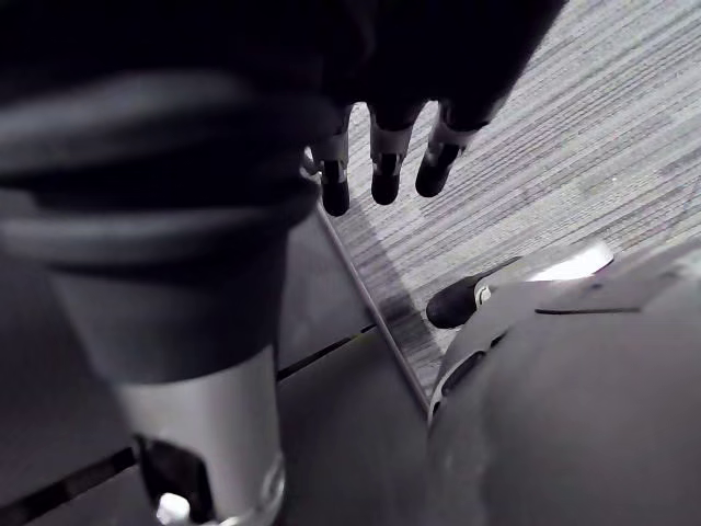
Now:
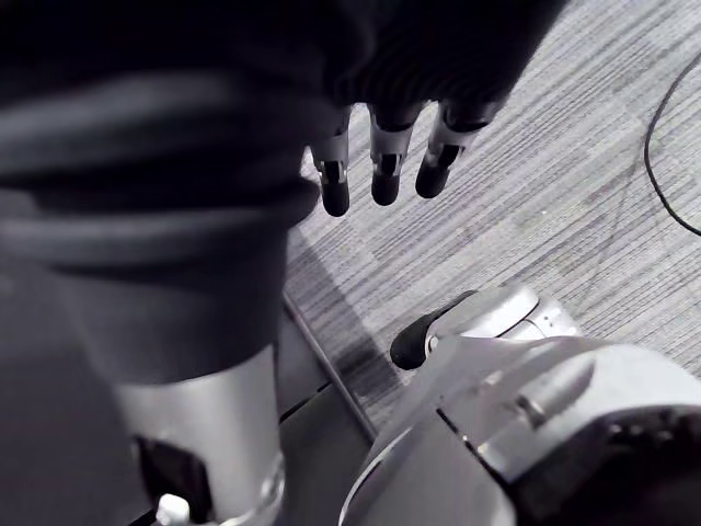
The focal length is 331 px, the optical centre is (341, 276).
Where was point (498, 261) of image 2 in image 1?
[555, 228]
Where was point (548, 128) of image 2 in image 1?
[630, 87]
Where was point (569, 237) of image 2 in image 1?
[637, 208]
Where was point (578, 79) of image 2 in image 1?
[672, 35]
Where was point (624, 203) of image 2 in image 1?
out of view
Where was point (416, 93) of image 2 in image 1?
on the gripper
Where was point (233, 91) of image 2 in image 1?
on the gripper
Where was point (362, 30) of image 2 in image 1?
on the gripper
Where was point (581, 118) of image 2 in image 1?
[669, 78]
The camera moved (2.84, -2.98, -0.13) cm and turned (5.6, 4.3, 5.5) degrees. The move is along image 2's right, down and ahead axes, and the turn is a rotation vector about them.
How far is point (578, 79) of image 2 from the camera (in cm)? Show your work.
Match in image 1: (672, 35)
Lens distortion: too large to triangulate
Depth ≈ 55.5 cm
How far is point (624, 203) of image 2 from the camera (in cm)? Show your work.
Match in image 1: out of view, so can't triangulate
Depth ≈ 54.0 cm
